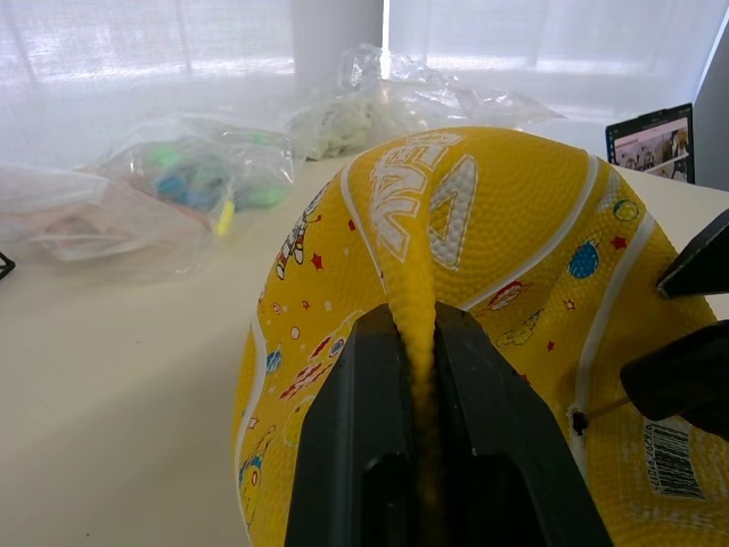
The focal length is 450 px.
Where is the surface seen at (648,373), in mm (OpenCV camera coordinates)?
(87, 31, 137)

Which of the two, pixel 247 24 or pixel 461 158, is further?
pixel 247 24

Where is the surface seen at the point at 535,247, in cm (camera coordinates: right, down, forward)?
(4.9, -0.7, 12.7)

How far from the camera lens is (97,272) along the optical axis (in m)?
0.328

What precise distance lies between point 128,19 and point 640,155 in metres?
0.829

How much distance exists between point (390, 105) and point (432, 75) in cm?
8.9

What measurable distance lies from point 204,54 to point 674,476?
2.272 feet

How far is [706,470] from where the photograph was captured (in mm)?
134

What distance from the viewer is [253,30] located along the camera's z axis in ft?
2.199

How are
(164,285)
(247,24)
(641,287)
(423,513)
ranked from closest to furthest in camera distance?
(423,513)
(641,287)
(164,285)
(247,24)

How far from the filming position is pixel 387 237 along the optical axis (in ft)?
0.286

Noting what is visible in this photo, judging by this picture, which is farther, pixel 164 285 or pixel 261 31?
pixel 261 31

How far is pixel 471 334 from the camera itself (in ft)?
0.248

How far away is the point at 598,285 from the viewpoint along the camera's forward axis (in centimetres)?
14.6

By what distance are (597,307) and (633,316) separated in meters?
0.013

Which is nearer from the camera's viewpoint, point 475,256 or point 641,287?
point 475,256

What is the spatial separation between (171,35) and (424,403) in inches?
26.26

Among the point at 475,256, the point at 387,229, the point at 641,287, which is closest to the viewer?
the point at 387,229

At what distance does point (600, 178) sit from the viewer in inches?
5.56

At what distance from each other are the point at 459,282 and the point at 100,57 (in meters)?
0.601

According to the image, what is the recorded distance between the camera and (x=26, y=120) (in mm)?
499

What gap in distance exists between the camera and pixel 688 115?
0.869 m

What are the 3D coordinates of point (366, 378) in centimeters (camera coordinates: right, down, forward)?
(0.0, 1.5, 6.5)
